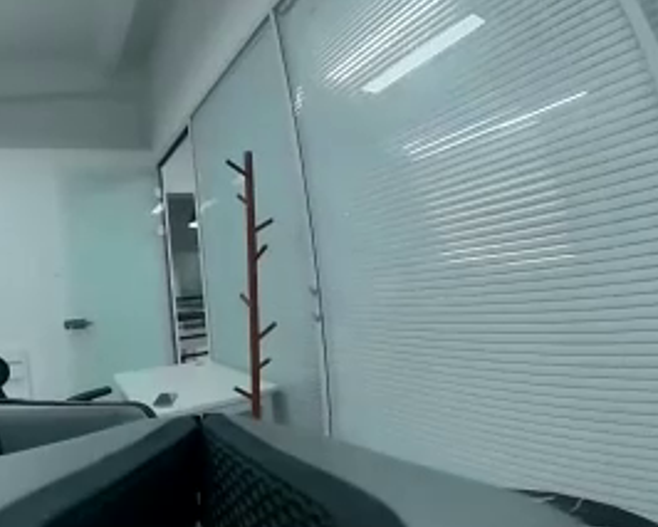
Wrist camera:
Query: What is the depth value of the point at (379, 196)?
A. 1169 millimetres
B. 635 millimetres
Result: A
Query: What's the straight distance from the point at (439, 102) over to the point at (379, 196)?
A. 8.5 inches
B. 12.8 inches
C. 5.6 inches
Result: B
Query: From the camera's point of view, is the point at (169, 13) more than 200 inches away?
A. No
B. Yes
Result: A
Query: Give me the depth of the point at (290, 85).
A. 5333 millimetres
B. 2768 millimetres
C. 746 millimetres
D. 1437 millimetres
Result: D
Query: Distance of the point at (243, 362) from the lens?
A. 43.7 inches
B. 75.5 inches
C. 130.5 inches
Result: B
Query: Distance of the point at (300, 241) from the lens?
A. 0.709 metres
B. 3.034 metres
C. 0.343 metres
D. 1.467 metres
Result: D
